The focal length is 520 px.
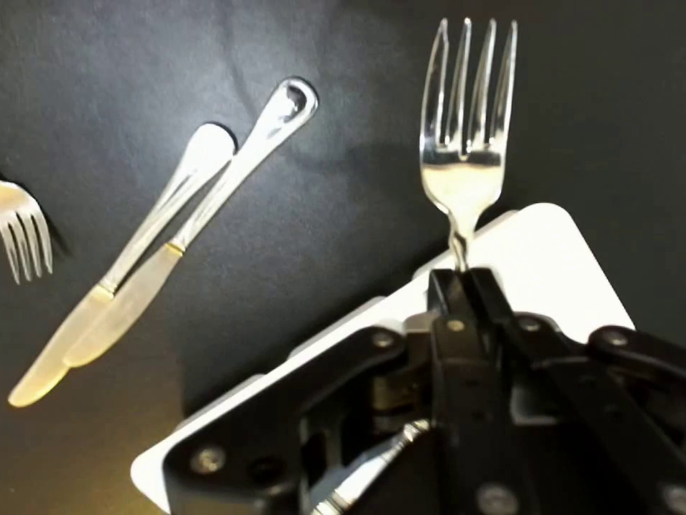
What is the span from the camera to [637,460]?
0.240 ft

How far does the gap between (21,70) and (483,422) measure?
0.960 ft

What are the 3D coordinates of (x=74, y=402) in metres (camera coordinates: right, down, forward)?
(-0.172, 0.093, 0.348)

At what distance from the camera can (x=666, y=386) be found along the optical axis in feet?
0.34

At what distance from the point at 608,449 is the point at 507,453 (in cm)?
1.6

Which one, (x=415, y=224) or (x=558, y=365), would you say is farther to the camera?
(x=415, y=224)

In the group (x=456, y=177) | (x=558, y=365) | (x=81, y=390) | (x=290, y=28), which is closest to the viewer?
(x=558, y=365)

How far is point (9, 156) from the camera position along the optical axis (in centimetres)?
29.1

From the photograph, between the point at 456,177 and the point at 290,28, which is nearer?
the point at 456,177

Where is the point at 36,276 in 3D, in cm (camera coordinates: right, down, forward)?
(-17.8, 1.1, 31.6)

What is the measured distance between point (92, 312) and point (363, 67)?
214mm

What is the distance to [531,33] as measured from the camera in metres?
0.27

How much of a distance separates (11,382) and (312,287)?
0.20 meters

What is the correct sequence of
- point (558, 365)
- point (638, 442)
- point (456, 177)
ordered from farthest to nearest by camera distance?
point (456, 177) → point (558, 365) → point (638, 442)

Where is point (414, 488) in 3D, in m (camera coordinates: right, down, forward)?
(0.011, 0.036, 0.081)

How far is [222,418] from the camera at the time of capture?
0.315ft

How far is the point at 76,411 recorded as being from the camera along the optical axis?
1.151ft

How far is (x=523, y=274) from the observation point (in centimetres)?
30.2

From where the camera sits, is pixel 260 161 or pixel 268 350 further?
pixel 268 350

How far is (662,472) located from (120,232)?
0.968 ft

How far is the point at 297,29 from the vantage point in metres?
0.27

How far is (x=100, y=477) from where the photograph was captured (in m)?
0.37

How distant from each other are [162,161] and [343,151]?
9.9 cm
